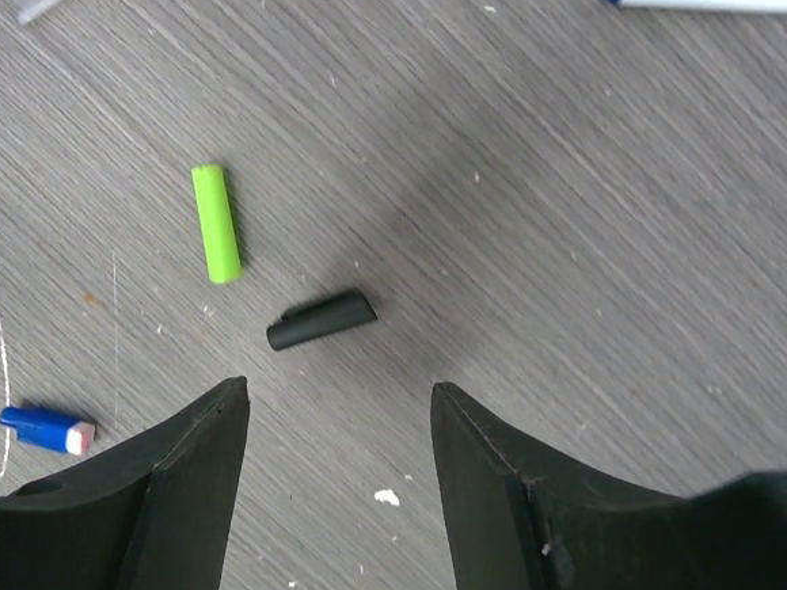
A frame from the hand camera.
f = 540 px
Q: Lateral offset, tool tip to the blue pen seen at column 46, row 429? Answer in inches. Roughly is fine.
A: left by 5 in
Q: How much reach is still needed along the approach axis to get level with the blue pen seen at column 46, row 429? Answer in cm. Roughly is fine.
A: around 3 cm
